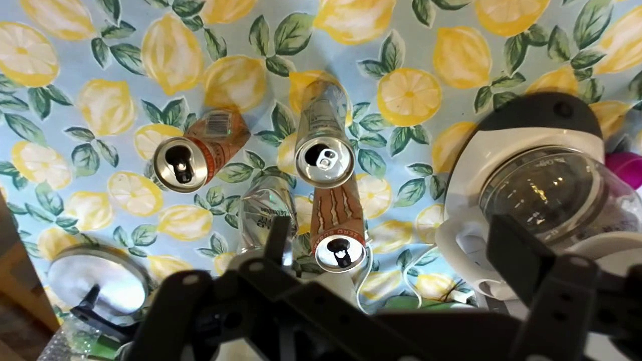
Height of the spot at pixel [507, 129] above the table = 4 cm.
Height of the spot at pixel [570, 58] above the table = 0 cm.
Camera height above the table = 44 cm.
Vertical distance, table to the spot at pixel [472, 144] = 2 cm.
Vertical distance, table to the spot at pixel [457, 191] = 4 cm.
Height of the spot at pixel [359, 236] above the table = 14 cm.
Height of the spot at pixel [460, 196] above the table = 4 cm.
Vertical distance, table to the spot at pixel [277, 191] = 4 cm.
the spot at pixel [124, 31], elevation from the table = 0 cm.
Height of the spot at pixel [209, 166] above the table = 14 cm.
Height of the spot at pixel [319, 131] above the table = 15 cm.
